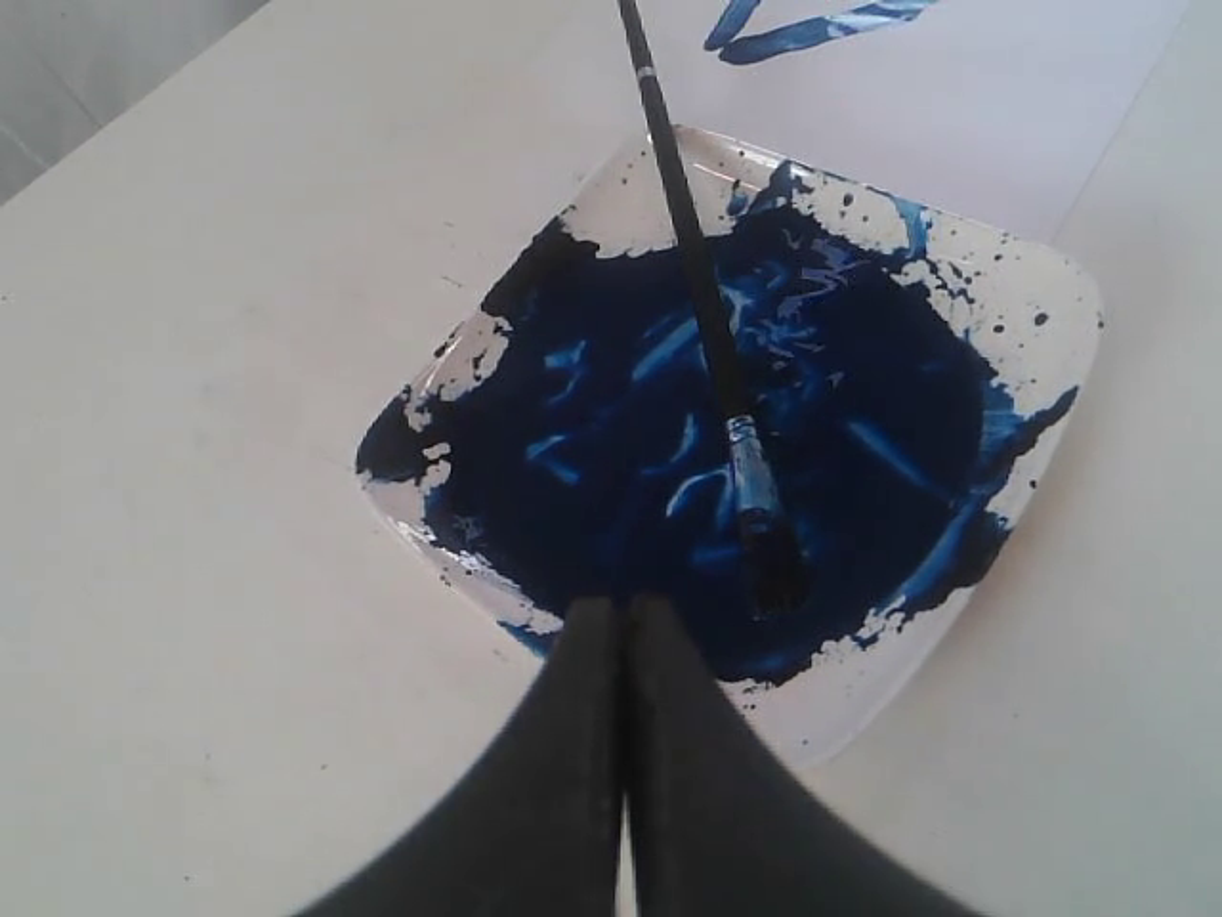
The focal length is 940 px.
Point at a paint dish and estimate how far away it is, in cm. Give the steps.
Position in the image: (913, 339)
Edges: (476, 313), (1003, 541)
Size in pixels = √((1003 - 476)² + (541 - 313)²) = 574 px
Actual size ≈ 23.5 cm
Distance from the camera = focal length × actual size / size in pixels = 940 × 23.5 / 574 = 38.5 cm
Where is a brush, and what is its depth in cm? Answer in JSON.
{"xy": [770, 543], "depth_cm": 34.5}
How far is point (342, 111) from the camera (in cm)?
54.6
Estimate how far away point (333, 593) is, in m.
0.383
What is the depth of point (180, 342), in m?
0.479
